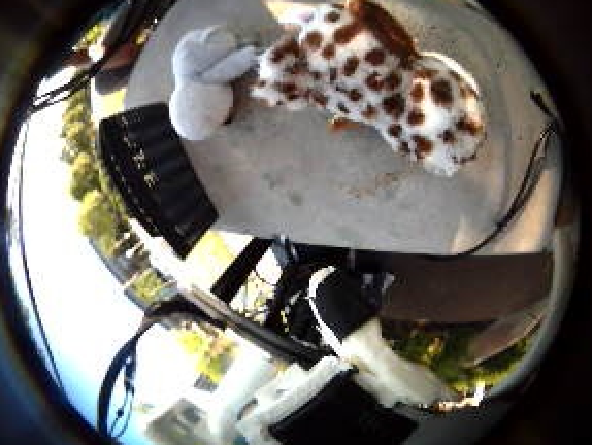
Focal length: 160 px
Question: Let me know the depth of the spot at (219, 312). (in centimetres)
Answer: about 34.1 cm

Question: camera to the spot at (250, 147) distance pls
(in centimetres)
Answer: about 20.7 cm

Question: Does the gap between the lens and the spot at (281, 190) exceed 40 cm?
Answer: no

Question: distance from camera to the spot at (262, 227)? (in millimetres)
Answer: about 327 mm

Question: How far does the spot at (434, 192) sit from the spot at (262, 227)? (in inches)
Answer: about 11.7 in

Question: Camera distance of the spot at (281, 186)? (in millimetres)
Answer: about 233 mm

